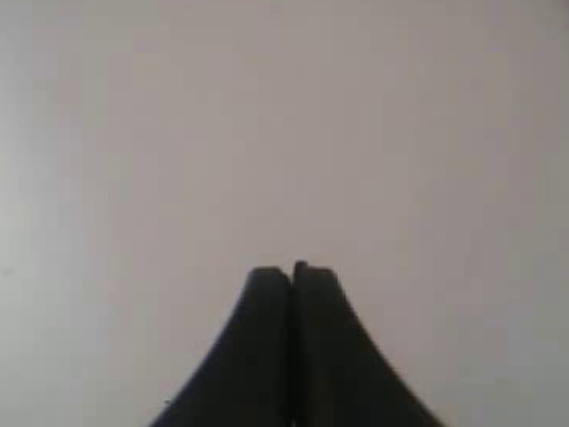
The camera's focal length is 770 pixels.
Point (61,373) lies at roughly 25 centimetres from the camera.
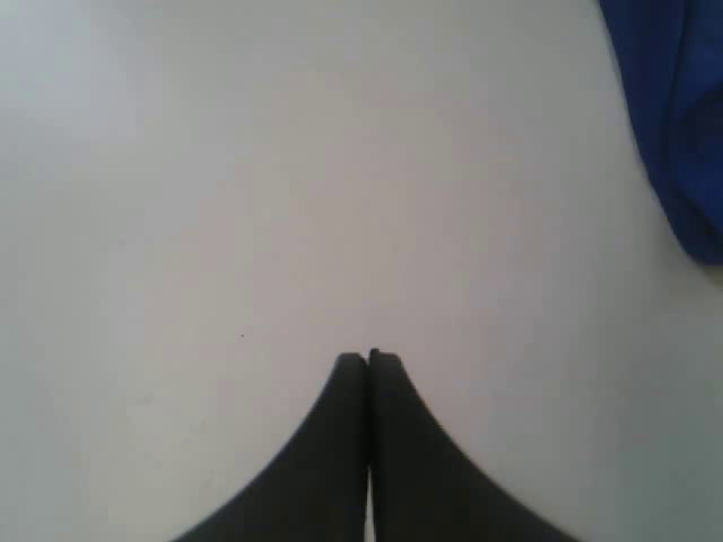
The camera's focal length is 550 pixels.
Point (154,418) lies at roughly 27 centimetres from the camera.
